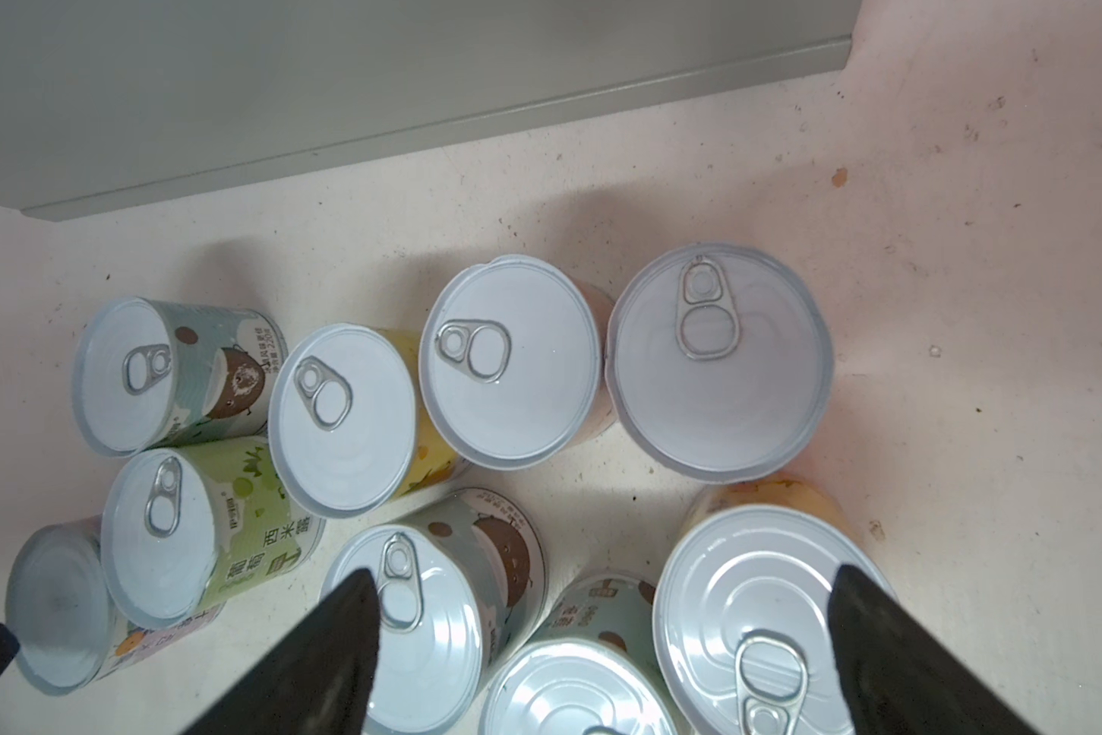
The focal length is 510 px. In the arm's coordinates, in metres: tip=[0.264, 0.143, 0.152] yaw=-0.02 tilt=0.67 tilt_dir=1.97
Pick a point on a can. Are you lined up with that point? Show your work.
Can: at (718, 367)
Where the gripper would land if it went straight down: (687, 470)
Offset right in the picture ~ 0.019 m
Offset up in the picture ~ 0.041 m
Picture right, in the arm's axes = (cos(yaw), sin(yaw)) = (cos(-0.02), sin(-0.02)) = (1.000, -0.020)
Picture up, in the arm's axes = (-sin(yaw), cos(yaw)) = (0.020, 1.000)
Move = offset right * picture right + offset up * picture up = 0.019 * (1.000, -0.020) + 0.041 * (0.020, 1.000) = (0.020, 0.041) m
New position = tip + move = (0.264, 0.143) + (0.020, 0.041) = (0.284, 0.184) m
Distance to move = sqrt(0.020**2 + 0.041**2) = 0.046 m
Lined up (within 0.02 m)? 0.046 >= 0.02, so no
